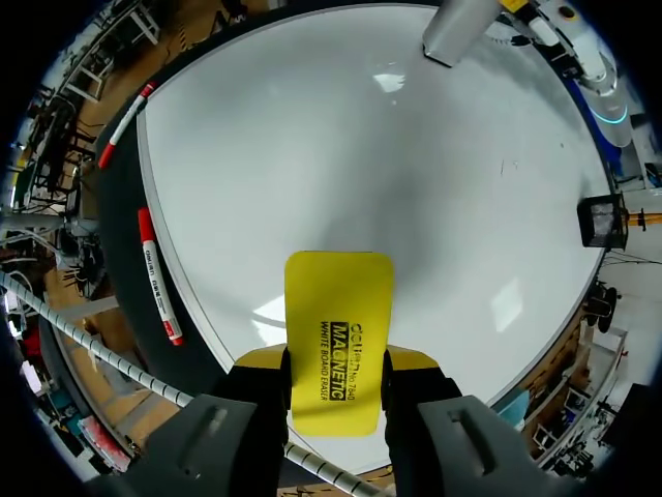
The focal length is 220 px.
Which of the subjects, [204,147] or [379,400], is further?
[204,147]

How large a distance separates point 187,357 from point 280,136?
235 millimetres

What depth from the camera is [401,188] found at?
16.8 cm

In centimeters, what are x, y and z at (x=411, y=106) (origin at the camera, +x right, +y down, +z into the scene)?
(7.2, -14.2, 16.7)

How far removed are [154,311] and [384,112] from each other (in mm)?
300

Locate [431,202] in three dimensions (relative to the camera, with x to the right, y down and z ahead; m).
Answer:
(0.081, -0.043, 0.170)

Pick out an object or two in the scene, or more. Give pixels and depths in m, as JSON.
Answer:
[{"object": "yellow eraser", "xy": [339, 332], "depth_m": 0.096}]

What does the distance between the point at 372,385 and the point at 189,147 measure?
0.799 ft

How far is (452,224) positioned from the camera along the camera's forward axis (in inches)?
6.72

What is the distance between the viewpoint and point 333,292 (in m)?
0.093

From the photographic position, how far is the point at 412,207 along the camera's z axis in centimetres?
16.9

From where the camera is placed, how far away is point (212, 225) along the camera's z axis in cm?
16.4

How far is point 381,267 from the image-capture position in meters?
0.094

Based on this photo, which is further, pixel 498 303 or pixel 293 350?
pixel 498 303

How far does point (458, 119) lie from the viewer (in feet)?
0.552

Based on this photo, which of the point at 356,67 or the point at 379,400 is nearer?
the point at 379,400

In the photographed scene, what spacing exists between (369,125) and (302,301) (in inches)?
6.22

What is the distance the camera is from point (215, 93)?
0.523 ft
